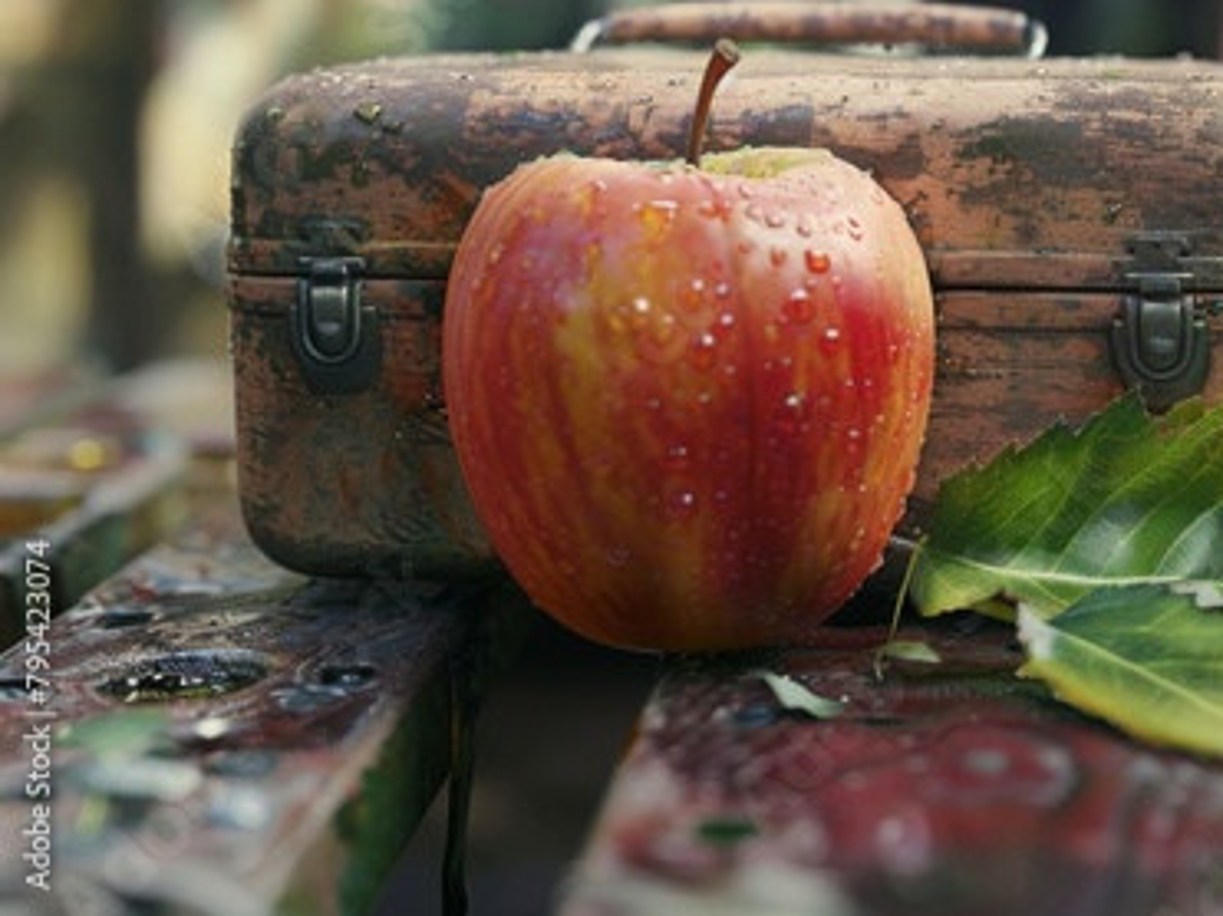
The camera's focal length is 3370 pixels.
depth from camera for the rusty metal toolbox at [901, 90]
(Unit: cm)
63.0
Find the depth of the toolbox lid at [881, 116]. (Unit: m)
0.625
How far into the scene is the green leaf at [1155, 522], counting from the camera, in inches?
23.3
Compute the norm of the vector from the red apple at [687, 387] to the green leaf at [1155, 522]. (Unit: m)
0.092
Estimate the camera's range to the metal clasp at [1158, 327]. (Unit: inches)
24.5
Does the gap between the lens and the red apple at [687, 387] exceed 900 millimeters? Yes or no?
No.
